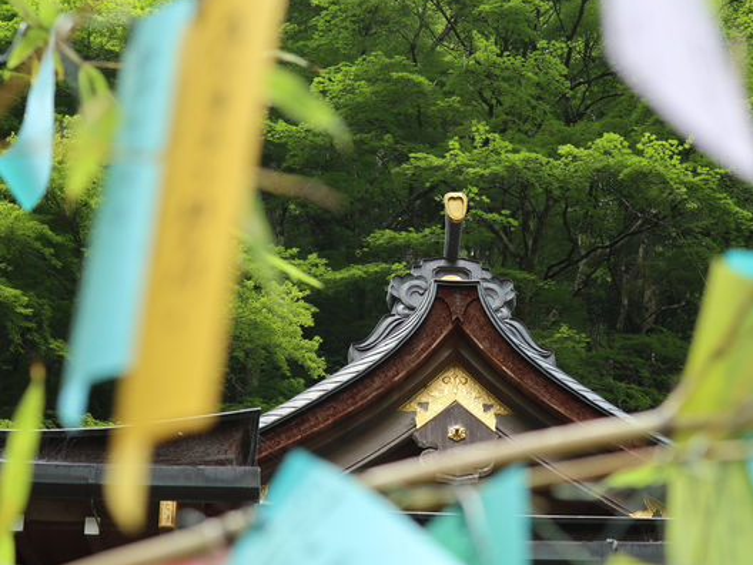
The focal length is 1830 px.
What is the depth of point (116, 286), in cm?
123.6
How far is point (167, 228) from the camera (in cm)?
123.2
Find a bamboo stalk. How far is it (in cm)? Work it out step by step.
Pixel: (521, 450)
Edges: (361, 478), (669, 418)
Span in pixels = √((669 − 361)² + (478 − 418)²) = 314 px
Physical span ≈ 21.5 cm
Distance = focal length × physical span ÷ span in pixels = 1830 × 21.5 ÷ 314 = 125.3 cm
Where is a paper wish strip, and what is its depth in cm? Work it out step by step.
Pixel: (126, 210)
Edges: (79, 424), (168, 4)
Span in pixels = √((168 − 79)² + (424 − 4)²) = 429 px
Physical span ≈ 29.2 cm
Distance = focal length × physical span ÷ span in pixels = 1830 × 29.2 ÷ 429 = 124.6 cm
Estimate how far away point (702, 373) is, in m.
1.27
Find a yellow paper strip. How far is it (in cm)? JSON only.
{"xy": [725, 491], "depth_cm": 129.5}
